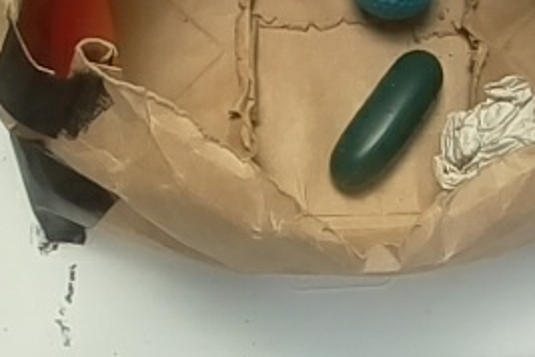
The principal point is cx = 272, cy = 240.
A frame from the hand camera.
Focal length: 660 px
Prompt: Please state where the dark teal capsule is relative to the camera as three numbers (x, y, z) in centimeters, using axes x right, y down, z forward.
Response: (5.0, -5.4, 29.2)

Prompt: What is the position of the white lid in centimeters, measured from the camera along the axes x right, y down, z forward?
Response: (2.4, 4.1, 30.0)

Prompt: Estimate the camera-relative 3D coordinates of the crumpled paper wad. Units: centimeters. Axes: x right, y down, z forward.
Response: (8.7, -4.5, 26.4)

